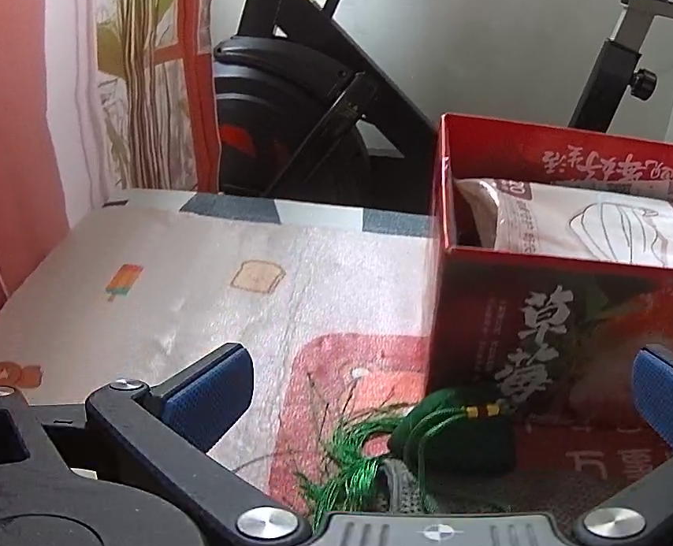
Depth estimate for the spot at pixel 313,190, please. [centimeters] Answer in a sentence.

The spot at pixel 313,190 sits about 103.1 cm away.

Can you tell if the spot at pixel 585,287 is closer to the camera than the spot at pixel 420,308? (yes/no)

yes

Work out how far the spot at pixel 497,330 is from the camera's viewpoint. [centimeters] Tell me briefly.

32.5 cm or so.

